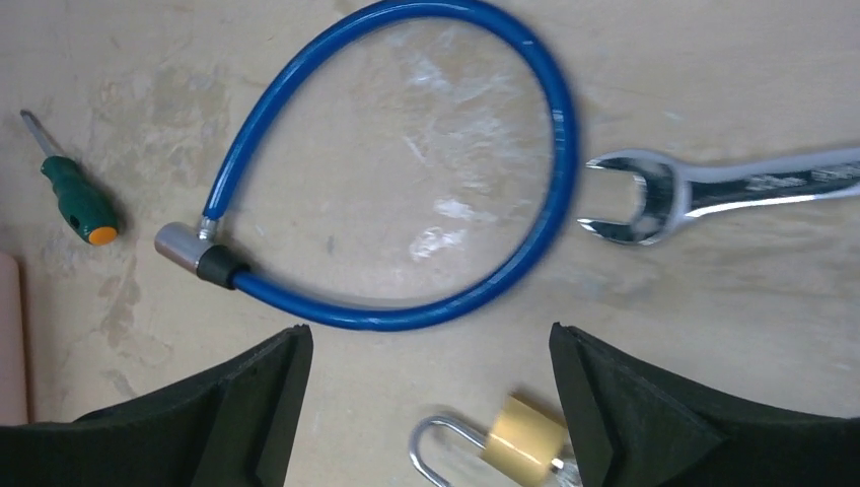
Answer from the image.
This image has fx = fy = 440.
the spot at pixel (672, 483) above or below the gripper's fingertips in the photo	below
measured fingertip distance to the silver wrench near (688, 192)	12.3cm
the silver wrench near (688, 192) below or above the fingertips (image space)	above
